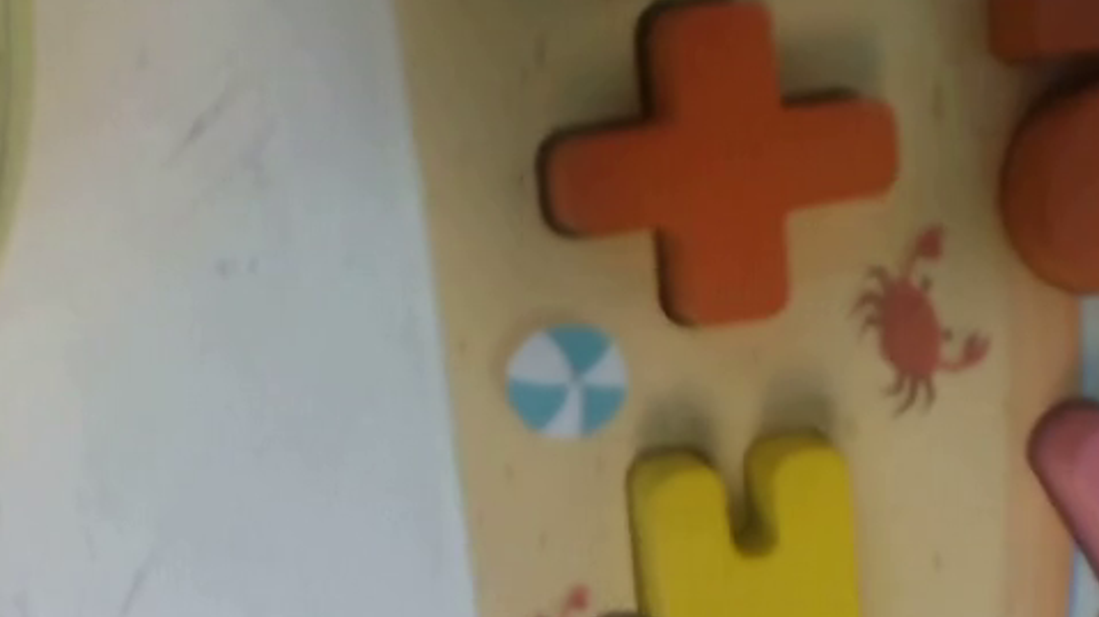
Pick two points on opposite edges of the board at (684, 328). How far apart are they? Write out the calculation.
True size ≈ 6.6 cm
Endpoints: (448, 360), (1037, 282)
Size in the image = √((1037 - 448)² + (360 - 282)²) = 594 px
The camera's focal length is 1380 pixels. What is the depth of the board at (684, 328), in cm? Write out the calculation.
Depth = focal length · true size / size in the image = 1380 · 6.6 / 594 = 15.3 cm
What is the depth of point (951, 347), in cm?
15.6
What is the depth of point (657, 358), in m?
0.154
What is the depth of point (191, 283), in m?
0.155
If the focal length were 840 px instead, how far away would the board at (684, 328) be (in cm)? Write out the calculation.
Depth = focal length · true size / size in the image = 840 · 6.6 / 594 = 9.3 cm
